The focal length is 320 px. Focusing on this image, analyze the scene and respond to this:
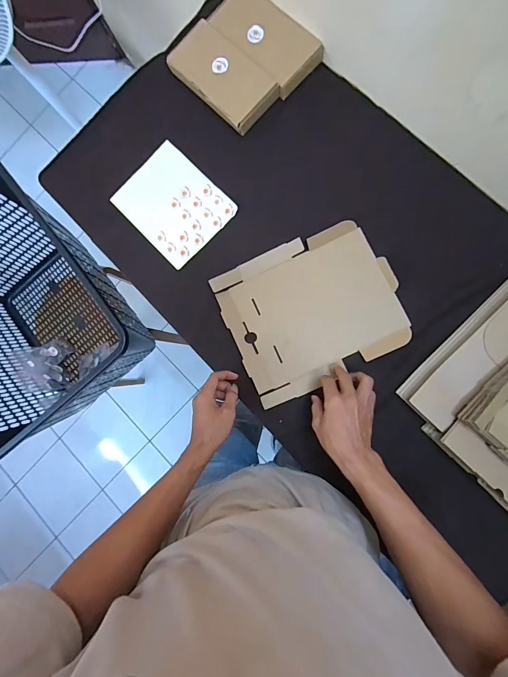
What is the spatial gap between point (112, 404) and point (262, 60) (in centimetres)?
128.7

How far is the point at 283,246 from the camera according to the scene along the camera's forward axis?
58.5 centimetres

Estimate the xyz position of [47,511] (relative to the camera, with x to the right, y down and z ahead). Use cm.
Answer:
(-96.7, 80.9, 151.6)

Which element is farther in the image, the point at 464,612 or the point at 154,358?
the point at 154,358

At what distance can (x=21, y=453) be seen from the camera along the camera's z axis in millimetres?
1465

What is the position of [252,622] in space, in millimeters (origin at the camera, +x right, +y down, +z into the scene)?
(-1, 186, 212)

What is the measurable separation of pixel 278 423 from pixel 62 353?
2.398ft

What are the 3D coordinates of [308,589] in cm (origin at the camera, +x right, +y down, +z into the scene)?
(4.2, 19.2, 24.7)

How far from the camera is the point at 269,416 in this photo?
569mm

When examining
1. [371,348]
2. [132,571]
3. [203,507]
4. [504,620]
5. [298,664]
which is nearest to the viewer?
[298,664]

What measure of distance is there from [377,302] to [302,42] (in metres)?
0.489

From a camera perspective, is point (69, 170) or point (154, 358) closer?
point (69, 170)

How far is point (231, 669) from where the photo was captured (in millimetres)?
178

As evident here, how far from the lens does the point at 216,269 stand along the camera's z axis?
594 millimetres

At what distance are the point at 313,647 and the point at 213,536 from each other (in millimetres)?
162

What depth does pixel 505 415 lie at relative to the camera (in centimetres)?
47.4

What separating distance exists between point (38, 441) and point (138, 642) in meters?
1.559

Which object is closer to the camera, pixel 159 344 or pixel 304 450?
pixel 304 450

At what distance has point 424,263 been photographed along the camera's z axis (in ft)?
1.819

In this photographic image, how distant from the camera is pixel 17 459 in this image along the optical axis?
4.831ft

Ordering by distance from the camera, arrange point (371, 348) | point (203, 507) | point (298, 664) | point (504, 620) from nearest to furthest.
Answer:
1. point (298, 664)
2. point (504, 620)
3. point (203, 507)
4. point (371, 348)

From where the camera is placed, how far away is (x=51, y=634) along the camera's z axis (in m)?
0.278

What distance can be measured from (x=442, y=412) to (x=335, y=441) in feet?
0.643
